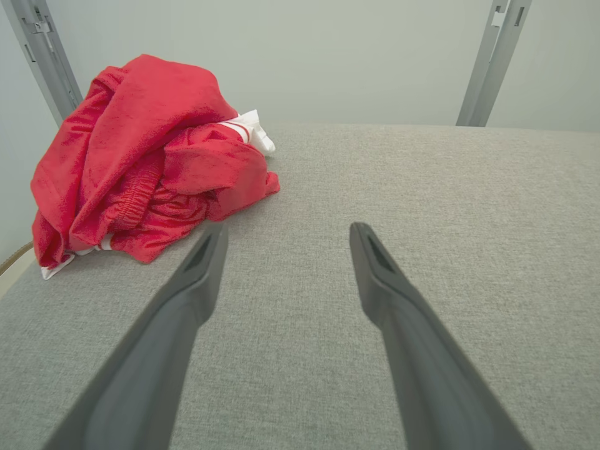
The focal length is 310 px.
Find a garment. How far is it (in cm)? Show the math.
Pixel: (147, 162)
Edge pixels: (90, 86), (175, 241)
Apparent size = sqrt((175 - 90)^2 + (241 - 86)^2) = 177 px
Actual size ≈ 15.5 cm
Distance = focal length * actual size / apparent size = 310 * 15.5 / 177 = 27.1 cm
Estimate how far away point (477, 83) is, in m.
0.684
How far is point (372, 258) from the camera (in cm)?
8.7
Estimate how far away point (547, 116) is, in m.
0.707
